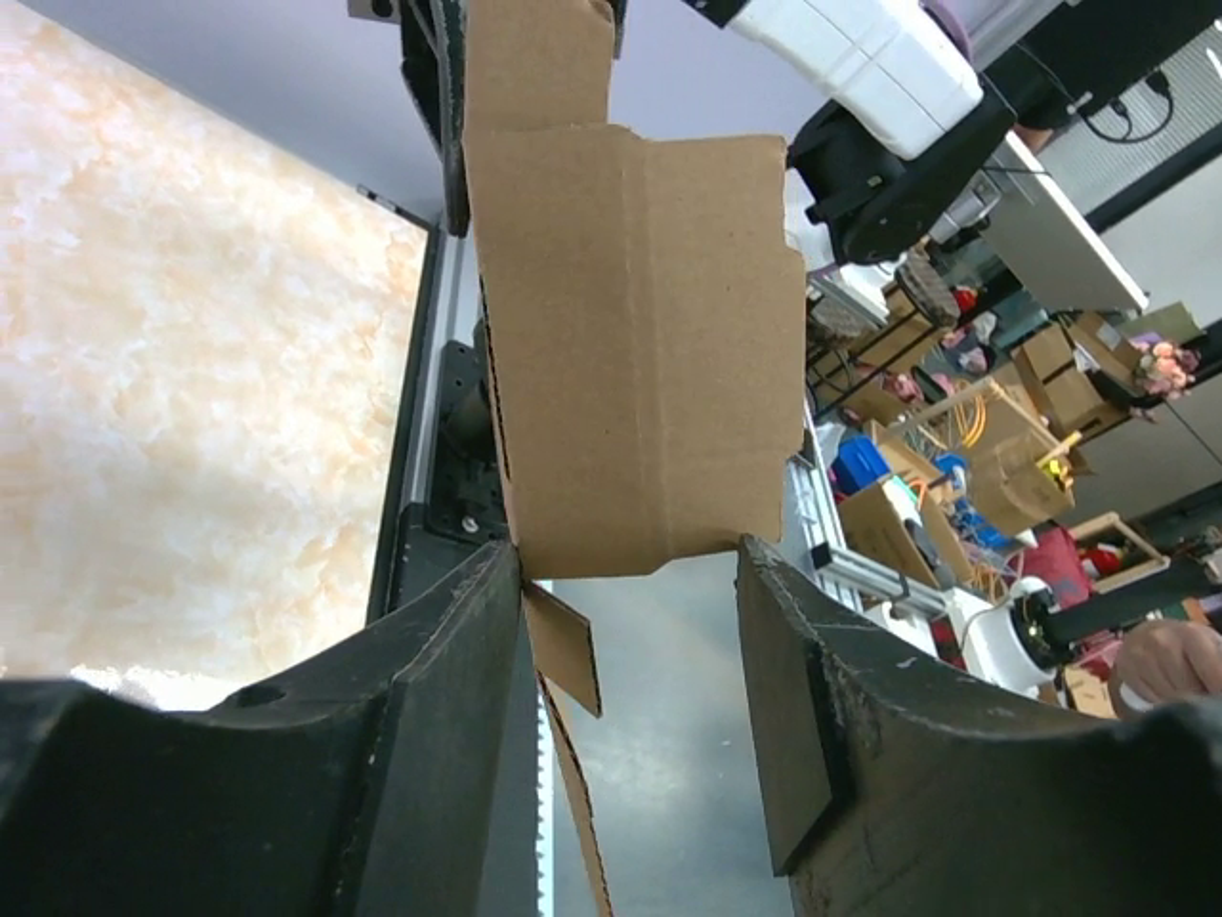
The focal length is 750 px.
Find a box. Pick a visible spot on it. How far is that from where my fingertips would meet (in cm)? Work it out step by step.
Where the fingertips would meet: at (625, 556), depth: about 14.9 cm
Box: at (642, 277), depth: about 12.8 cm
Ahead = object depth - fingertip depth = 12.8 - 14.9 = -2.1 cm
Right of the fingertips: about 0.3 cm
Down from the fingertips: about -5.0 cm
Straight-line distance = sqrt(ahead^2 + right^2 + down^2) = sqrt((-2.1)^2 + 0.3^2 + (-5.0)^2) = 5.4 cm
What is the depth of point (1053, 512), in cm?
274.5
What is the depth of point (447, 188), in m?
0.169
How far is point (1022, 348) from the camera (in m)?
4.101
